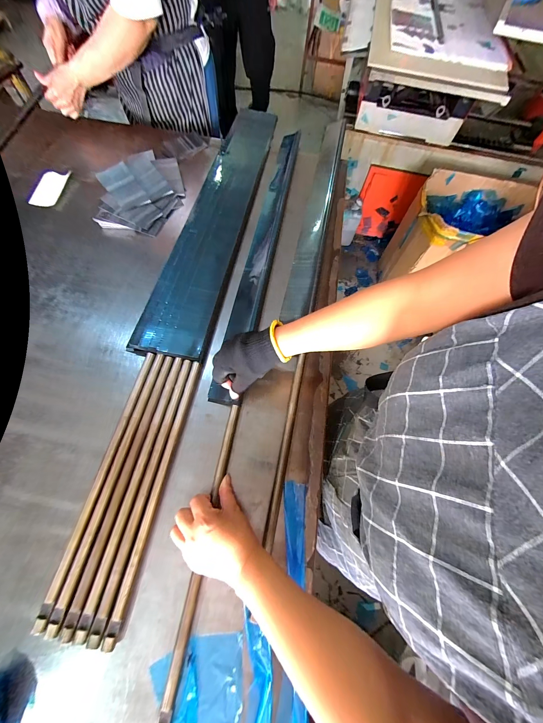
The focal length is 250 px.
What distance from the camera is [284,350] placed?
38.5cm

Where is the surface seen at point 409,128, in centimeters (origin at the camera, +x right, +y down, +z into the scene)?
(66.8, -112.8, 123.3)

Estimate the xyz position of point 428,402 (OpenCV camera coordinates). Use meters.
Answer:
(0.130, 0.034, 0.211)

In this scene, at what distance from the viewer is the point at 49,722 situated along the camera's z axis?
0.976ft

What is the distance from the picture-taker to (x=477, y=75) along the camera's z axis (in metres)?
0.953

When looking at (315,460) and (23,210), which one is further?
(23,210)

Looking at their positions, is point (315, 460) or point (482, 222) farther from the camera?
point (482, 222)

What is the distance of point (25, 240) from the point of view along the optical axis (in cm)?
56.9

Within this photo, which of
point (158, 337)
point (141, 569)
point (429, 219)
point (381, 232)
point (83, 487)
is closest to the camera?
point (141, 569)

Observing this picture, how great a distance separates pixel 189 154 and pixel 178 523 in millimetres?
934

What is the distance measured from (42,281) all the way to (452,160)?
1.864 m

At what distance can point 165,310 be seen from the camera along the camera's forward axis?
507 mm

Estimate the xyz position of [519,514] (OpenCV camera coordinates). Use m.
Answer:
(0.132, 0.081, 0.136)

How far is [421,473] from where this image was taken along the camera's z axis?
193mm

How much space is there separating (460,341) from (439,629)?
0.635 feet

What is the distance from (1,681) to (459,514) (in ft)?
1.811

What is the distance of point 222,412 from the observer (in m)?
0.455

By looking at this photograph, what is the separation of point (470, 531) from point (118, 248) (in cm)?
74.4

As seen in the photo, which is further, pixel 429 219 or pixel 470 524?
pixel 429 219

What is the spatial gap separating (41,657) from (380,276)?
1755mm

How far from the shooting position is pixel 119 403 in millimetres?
442

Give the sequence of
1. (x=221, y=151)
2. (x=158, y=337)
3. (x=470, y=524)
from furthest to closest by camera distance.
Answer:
(x=221, y=151) > (x=158, y=337) > (x=470, y=524)

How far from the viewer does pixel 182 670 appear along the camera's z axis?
12.44 inches
